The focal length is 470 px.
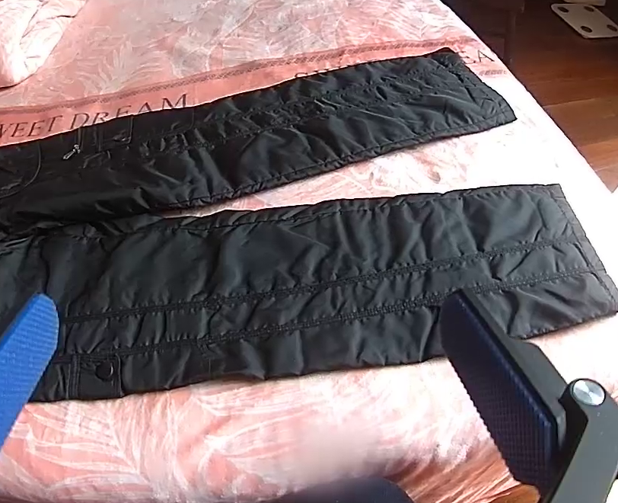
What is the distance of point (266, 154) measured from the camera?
58.7cm

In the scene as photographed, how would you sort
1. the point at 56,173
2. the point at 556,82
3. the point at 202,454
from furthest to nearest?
the point at 556,82, the point at 56,173, the point at 202,454

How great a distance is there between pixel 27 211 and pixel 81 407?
0.265 m

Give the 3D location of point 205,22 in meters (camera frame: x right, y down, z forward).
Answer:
(-0.203, -0.457, 0.846)

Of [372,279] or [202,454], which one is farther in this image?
[372,279]

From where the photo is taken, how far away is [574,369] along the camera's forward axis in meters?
0.415

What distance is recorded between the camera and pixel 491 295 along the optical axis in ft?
1.486

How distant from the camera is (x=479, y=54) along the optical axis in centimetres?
76.1

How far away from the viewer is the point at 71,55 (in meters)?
0.816

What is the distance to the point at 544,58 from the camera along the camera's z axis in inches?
59.47

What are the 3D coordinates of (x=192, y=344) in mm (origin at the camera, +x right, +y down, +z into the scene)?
(-110, 93, 444)

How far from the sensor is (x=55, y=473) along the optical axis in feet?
1.197

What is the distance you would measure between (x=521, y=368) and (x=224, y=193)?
49.6 centimetres

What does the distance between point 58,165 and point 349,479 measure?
542 mm

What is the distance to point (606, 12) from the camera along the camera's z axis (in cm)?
171.5

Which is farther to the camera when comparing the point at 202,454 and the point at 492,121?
the point at 492,121

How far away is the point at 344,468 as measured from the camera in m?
0.386

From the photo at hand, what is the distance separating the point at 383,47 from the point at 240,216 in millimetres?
442

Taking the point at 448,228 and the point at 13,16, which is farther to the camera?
the point at 13,16

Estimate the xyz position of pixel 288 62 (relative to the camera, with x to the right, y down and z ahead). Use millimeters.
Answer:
(-31, -313, 738)

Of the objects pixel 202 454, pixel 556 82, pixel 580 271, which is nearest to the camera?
pixel 202 454

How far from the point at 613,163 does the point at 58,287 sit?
1.453 meters

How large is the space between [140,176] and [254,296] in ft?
0.731
